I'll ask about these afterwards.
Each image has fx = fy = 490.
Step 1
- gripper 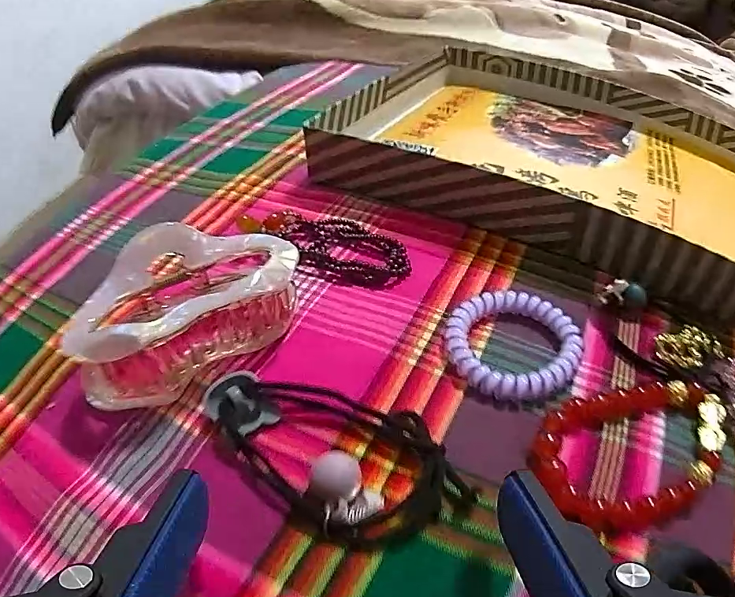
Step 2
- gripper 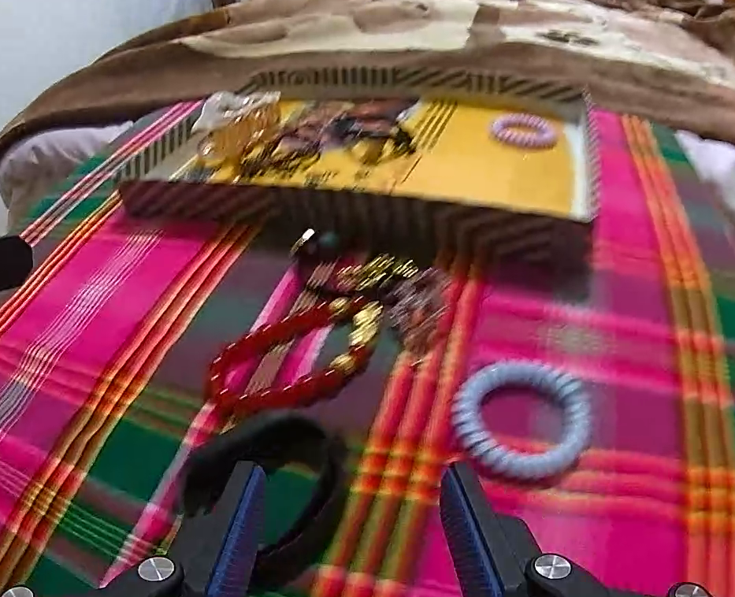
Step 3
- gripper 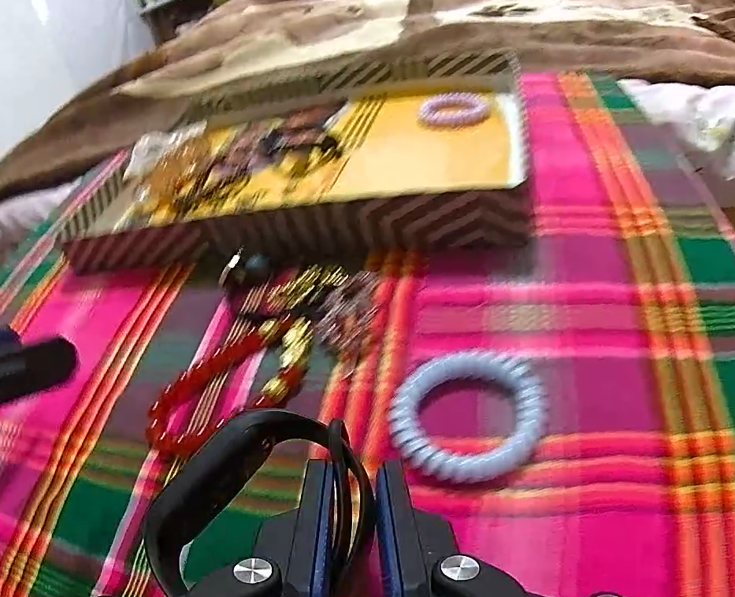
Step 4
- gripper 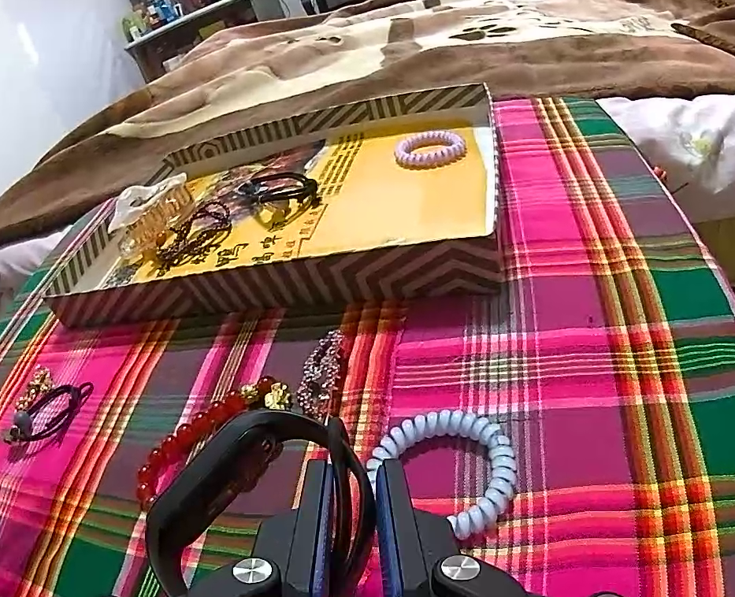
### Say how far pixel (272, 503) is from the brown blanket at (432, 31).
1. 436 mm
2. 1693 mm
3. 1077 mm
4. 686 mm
3

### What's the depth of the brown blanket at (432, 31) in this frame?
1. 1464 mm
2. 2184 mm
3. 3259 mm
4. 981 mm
4

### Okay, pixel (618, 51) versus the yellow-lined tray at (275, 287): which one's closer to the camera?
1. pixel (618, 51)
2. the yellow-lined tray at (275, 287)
2

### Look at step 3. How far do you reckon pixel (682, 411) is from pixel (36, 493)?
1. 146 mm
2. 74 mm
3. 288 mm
3

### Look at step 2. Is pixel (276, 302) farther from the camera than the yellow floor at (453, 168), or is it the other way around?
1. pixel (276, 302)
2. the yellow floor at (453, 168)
2

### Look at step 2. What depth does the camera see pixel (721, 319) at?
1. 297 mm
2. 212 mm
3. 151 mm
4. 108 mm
2

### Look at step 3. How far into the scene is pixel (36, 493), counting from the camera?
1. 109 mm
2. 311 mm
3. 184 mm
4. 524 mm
3

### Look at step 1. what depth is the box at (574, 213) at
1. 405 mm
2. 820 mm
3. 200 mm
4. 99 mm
3

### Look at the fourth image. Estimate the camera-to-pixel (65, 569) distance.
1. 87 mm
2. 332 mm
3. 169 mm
3

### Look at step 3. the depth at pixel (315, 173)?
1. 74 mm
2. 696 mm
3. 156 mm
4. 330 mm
4

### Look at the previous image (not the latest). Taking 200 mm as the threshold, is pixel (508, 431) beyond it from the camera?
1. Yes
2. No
2

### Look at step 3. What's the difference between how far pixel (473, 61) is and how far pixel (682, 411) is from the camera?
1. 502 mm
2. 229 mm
2

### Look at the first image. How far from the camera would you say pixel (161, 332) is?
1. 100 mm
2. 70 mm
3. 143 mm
3

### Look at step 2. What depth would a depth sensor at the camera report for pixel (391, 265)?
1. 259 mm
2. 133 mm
1

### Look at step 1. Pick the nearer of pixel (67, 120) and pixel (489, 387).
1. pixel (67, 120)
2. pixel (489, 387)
2

